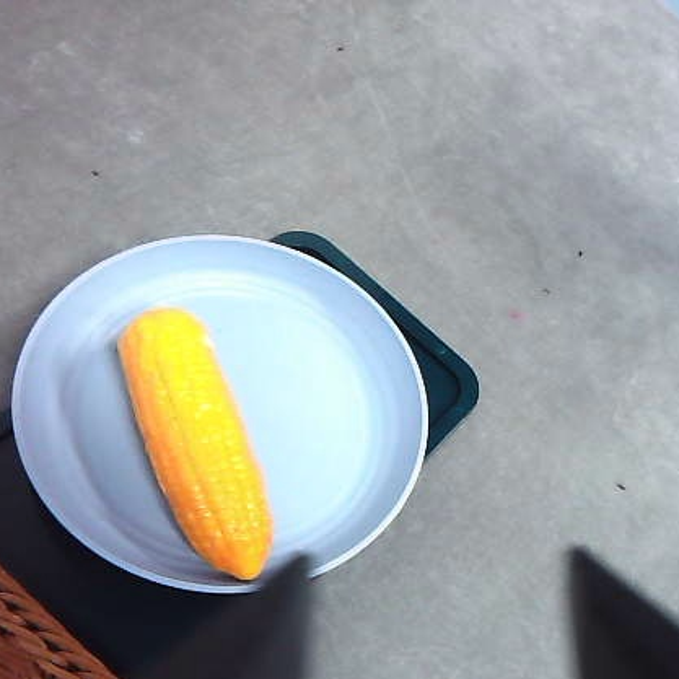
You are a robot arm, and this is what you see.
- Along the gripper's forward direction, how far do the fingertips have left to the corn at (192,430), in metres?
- 0.21 m.
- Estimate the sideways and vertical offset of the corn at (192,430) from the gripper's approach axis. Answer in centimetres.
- 12 cm to the left, 7 cm down.
